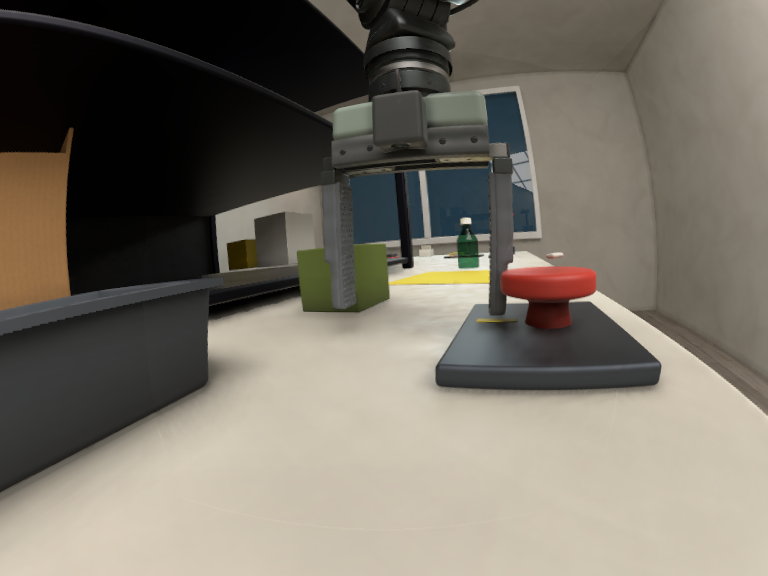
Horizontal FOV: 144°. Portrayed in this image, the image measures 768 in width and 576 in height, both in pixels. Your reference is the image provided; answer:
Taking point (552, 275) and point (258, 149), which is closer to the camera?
point (552, 275)

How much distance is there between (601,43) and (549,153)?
1.528 metres

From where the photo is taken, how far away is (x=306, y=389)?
14.6 cm

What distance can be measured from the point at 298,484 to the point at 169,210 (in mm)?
1389

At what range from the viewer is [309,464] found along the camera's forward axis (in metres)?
0.086

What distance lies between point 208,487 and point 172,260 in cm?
147.5

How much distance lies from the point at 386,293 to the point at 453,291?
0.101 metres

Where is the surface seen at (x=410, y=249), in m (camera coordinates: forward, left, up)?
(0.994, -0.087, 0.126)

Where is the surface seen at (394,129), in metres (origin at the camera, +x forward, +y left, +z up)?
(0.169, -0.006, 0.096)

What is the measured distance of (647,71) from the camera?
179.8 cm

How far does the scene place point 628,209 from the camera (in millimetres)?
2677

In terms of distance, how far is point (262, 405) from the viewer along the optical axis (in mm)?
129

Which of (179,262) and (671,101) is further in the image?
(671,101)

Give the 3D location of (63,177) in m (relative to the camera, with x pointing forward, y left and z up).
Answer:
(0.223, 0.420, 0.145)

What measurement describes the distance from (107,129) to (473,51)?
3.497 m

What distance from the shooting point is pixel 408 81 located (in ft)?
0.567

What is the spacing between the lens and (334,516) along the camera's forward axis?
0.208ft

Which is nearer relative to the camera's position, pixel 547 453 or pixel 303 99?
pixel 547 453

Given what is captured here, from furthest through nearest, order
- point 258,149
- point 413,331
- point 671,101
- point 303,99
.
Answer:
point 671,101 → point 303,99 → point 258,149 → point 413,331

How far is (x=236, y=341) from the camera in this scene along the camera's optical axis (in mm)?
244

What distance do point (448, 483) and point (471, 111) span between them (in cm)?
20.0

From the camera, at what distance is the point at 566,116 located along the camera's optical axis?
9.156ft

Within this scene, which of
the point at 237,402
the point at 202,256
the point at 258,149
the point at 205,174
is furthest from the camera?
the point at 202,256
